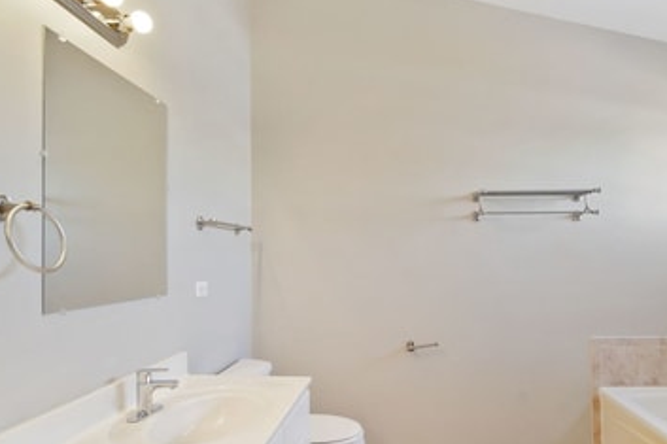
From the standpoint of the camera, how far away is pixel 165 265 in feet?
6.07

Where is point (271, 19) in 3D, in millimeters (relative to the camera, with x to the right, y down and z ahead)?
(-346, -1188, 2884)

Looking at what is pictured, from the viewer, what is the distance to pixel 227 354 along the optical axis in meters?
2.39

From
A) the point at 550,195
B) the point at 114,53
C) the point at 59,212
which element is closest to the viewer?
the point at 59,212

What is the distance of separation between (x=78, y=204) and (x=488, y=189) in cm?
208

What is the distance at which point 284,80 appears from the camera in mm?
2861

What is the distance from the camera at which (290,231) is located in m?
2.81

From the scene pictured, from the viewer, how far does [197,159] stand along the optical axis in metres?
2.15

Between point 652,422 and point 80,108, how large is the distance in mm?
2694

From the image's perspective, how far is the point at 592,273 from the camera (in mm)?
2590

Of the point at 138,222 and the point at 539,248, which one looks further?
the point at 539,248

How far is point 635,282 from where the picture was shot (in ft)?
8.40

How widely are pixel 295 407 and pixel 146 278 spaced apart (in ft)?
2.28

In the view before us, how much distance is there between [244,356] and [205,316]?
590 mm

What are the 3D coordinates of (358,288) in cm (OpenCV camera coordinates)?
(16, 40, 275)

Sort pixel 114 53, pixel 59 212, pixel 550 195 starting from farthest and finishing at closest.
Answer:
pixel 550 195 → pixel 114 53 → pixel 59 212

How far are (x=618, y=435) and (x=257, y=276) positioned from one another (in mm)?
2232

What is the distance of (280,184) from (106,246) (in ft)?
4.59

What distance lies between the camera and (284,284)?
9.18ft

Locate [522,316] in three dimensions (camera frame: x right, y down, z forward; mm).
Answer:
(1135, 567, 2631)

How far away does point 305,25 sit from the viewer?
2.86 m

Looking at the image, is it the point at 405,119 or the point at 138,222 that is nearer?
the point at 138,222
